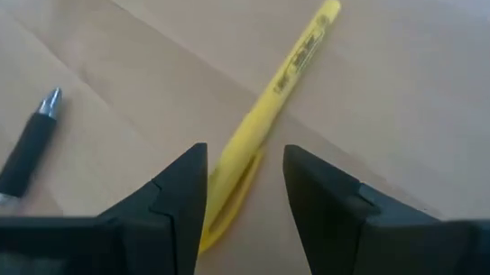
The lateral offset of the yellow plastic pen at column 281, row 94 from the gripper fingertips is 15 mm right.
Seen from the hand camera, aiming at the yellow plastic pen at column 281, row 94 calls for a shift up.
